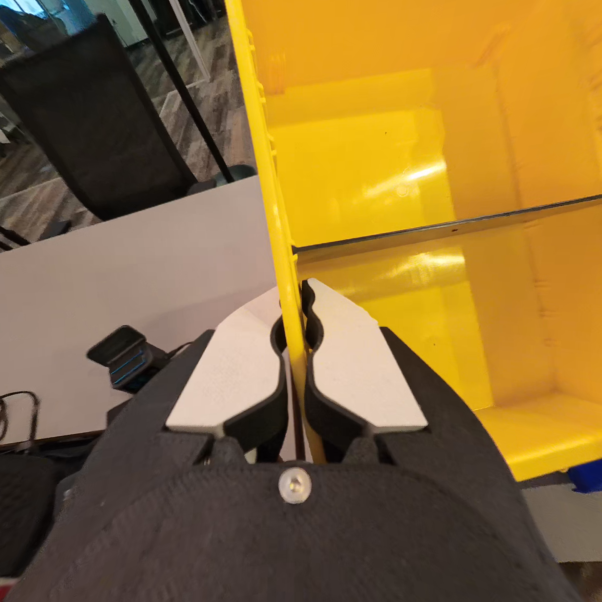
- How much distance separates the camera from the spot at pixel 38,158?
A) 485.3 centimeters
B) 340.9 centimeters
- B
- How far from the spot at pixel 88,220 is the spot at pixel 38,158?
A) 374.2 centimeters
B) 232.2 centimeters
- B
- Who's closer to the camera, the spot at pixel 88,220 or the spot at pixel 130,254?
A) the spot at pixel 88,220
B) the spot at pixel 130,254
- B
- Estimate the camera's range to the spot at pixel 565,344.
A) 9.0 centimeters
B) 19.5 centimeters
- B
